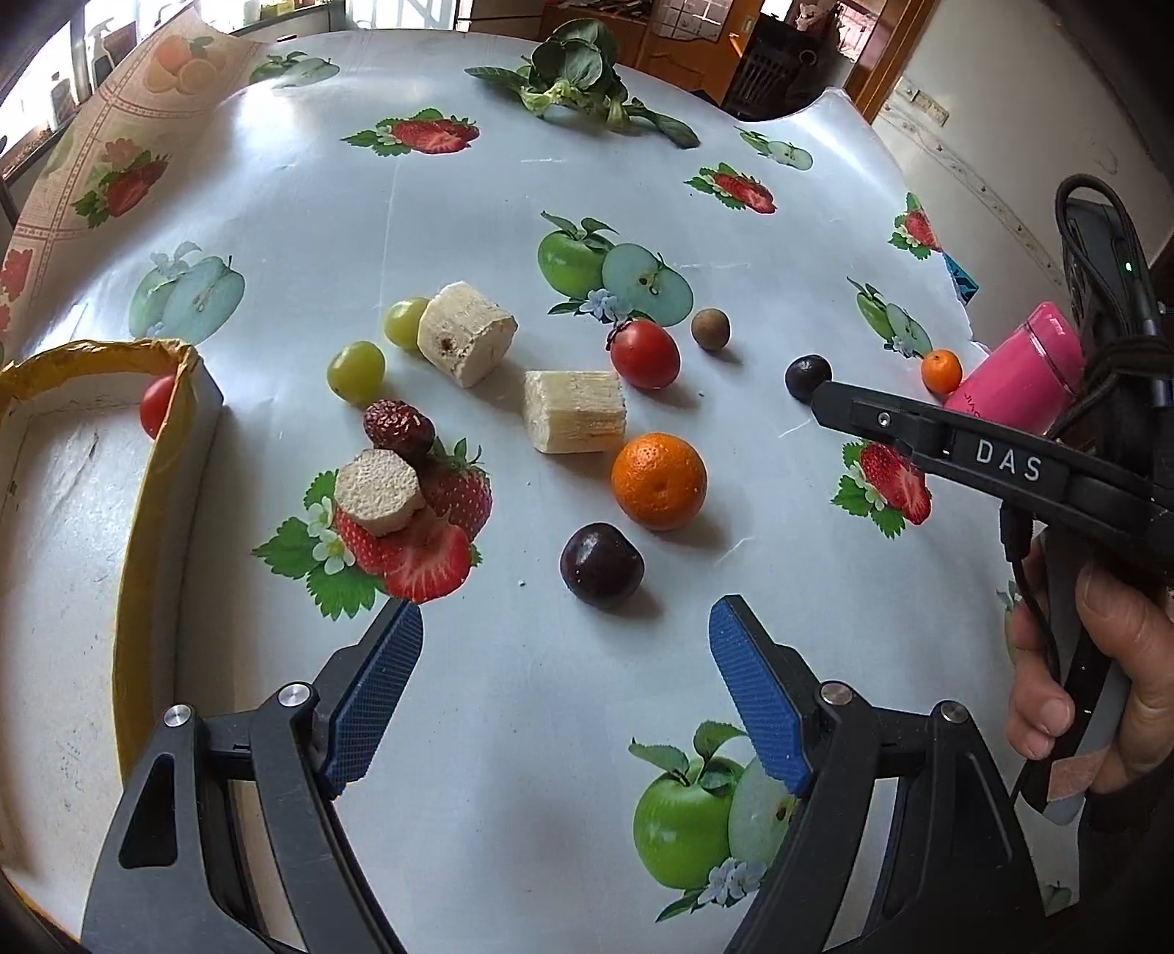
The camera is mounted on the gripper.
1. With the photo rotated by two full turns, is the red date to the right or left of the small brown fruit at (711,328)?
left
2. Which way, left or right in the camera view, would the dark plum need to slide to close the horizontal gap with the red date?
left
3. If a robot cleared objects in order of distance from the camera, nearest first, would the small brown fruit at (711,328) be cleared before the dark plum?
no
